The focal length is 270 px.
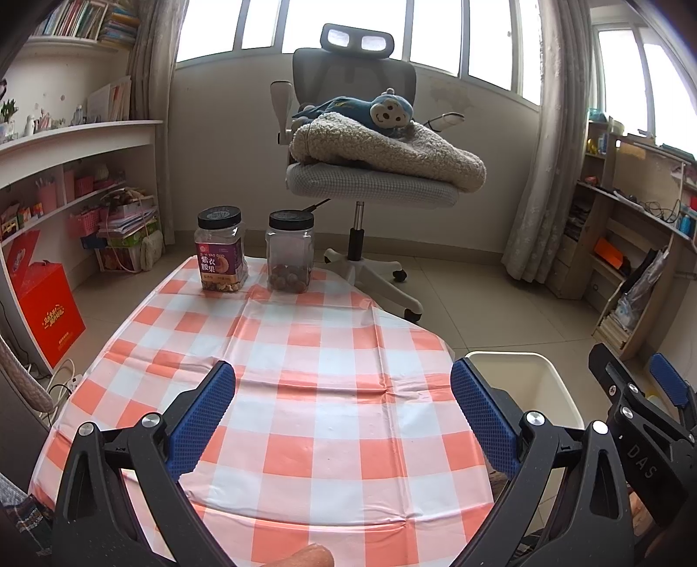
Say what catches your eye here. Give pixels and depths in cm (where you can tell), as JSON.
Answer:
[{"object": "purple-labelled nut jar", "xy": [221, 250], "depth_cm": 49.5}, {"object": "low table", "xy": [279, 393], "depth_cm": 34.9}, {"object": "clear jar", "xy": [291, 252]}]

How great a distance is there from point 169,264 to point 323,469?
1.325 meters

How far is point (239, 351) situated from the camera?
40.6 cm

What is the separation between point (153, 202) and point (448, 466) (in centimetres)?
159.7

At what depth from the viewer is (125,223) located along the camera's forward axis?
91.6cm

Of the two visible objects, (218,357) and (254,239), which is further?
(254,239)

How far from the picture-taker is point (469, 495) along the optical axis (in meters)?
0.221

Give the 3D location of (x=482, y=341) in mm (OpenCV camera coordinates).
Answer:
(523, 196, 896)

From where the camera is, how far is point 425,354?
1.446 ft

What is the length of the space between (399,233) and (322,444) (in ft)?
4.311

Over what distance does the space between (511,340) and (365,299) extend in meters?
0.739

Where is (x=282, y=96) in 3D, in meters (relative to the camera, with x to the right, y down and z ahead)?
(-0.175, -0.560, 0.622)

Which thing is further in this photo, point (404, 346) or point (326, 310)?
point (326, 310)

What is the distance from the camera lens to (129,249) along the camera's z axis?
1.010 m

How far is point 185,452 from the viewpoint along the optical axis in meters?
0.062

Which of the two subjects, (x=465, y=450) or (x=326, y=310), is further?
(x=326, y=310)

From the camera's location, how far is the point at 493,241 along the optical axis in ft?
4.837

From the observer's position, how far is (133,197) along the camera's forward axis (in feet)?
3.136
